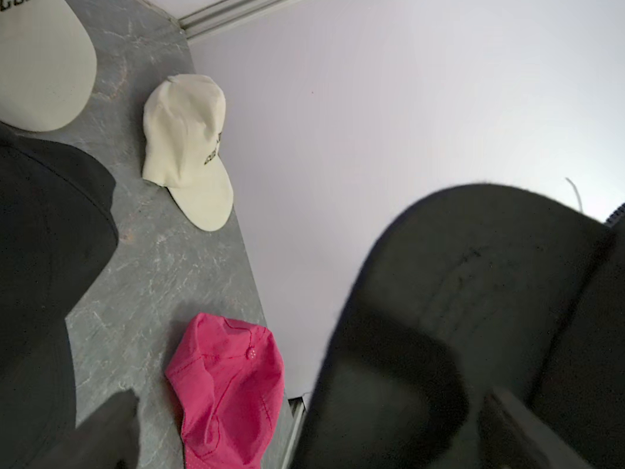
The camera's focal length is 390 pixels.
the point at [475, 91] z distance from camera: 67.7 cm
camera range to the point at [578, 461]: 7.7 cm
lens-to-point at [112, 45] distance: 45.3 cm
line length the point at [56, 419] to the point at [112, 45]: 37.9 cm
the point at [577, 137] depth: 67.2 cm
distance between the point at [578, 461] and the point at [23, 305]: 21.7 cm
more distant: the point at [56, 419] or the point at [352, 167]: the point at [352, 167]
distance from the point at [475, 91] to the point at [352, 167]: 24.5 cm
